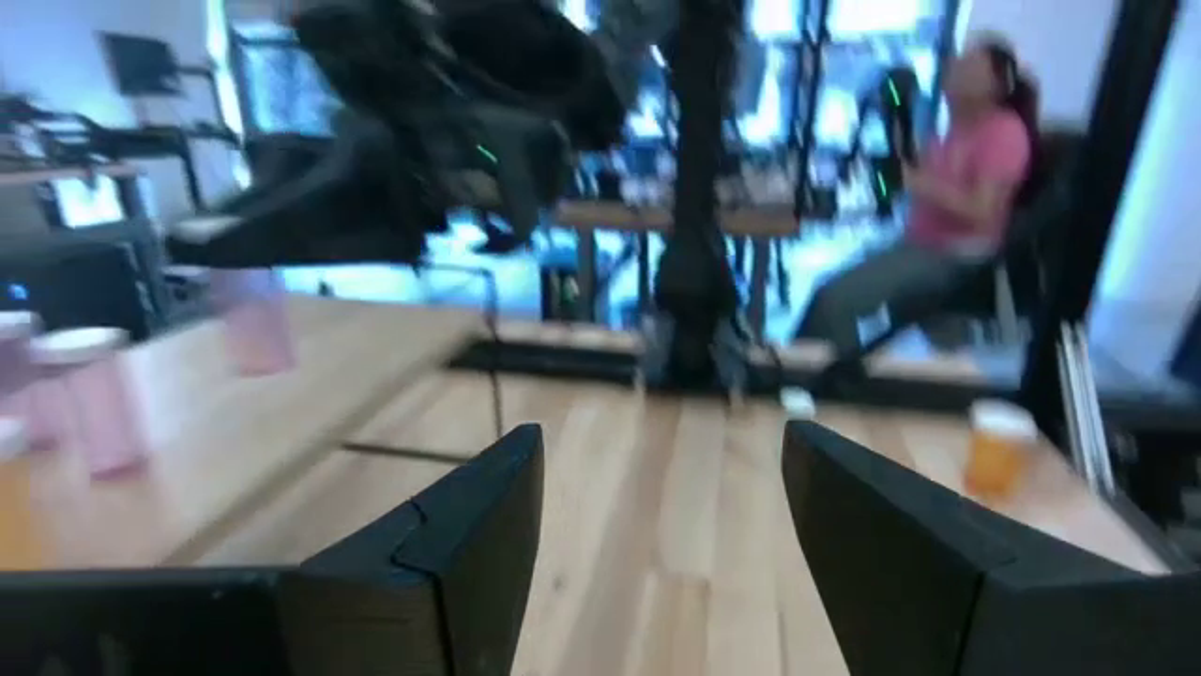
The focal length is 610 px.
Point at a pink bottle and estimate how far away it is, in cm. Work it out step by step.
Position in the image: (85, 397)
Endpoints: (76, 330), (101, 476)
Size in pixels = √((101 - 76)² + (476 - 330)²) = 148 px
Actual size ≈ 6.5 cm
Depth = focal length × actual size / size in pixels = 610 × 6.5 / 148 = 26.8 cm
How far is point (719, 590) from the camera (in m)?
0.409
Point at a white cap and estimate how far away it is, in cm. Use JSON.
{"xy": [77, 346], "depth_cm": 24.6}
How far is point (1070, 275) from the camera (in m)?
0.579
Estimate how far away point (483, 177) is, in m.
0.244
